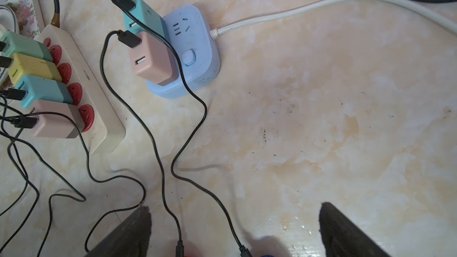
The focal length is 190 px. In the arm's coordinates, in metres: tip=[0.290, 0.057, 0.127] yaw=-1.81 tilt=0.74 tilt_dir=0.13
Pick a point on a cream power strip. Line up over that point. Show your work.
Cream power strip: at (92, 100)
Where the gripper would land: (269, 183)
Error right in the picture ≈ -0.248 m
Error up in the picture ≈ 0.098 m
Picture right, in the arm's axes = (cos(yaw), sin(yaw)) = (cos(-1.81), sin(-1.81)) = (-0.237, -0.972)
Picture up, in the arm's axes = (-sin(yaw), cos(yaw)) = (0.972, -0.237)
Move = error right * picture right + error up * picture up = -0.248 * (-0.237, -0.972) + 0.098 * (0.972, -0.237) = (0.154, 0.218) m
New position = tip + move = (0.290, 0.057) + (0.154, 0.218) = (0.444, 0.275) m
Length of the move = sqrt(0.154^2 + 0.218^2) = 0.267 m
Already lined up (within 0.02 m)? 0.267 >= 0.02, so no
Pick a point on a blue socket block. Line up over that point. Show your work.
Blue socket block: at (204, 45)
Where the gripper would land: (269, 183)
Error right in the picture ≈ -0.068 m
Error up in the picture ≈ 0.148 m
Picture right, in the arm's axes = (cos(yaw), sin(yaw)) = (cos(-1.81), sin(-1.81)) = (-0.237, -0.972)
Picture up, in the arm's axes = (-sin(yaw), cos(yaw)) = (0.972, -0.237)
Move = error right * picture right + error up * picture up = -0.068 * (-0.237, -0.972) + 0.148 * (0.972, -0.237) = (0.160, 0.031) m
New position = tip + move = (0.290, 0.057) + (0.160, 0.031) = (0.450, 0.088) m
Length of the move = sqrt(0.160^2 + 0.031^2) = 0.163 m
Already lined up (within 0.02 m)? 0.163 >= 0.02, so no
